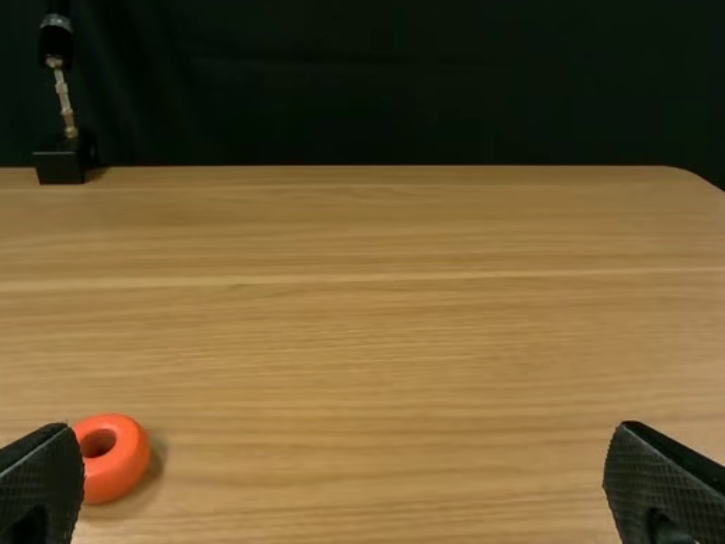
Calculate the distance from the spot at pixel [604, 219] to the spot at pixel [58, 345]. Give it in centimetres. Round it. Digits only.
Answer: 47
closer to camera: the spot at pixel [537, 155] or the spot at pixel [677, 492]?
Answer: spot at pixel [677, 492]
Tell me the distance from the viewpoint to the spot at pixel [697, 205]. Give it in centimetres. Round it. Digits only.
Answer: 56
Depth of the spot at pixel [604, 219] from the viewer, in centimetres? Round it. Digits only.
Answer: 53
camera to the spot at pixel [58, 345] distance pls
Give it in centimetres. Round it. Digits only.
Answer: 34
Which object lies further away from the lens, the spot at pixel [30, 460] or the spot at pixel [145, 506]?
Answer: spot at pixel [145, 506]
